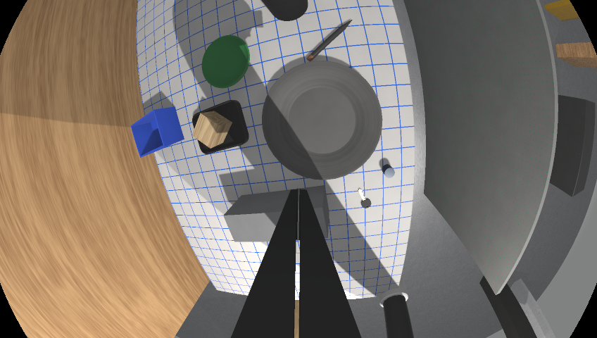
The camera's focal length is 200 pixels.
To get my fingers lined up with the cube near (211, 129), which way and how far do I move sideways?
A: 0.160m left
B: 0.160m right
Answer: A
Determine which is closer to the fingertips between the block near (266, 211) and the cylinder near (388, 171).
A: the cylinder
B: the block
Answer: B
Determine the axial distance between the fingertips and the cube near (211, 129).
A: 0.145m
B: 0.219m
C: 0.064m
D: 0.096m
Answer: B
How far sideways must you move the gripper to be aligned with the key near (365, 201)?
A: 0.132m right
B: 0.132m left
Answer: A
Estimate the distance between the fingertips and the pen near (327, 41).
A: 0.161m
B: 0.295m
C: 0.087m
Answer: B
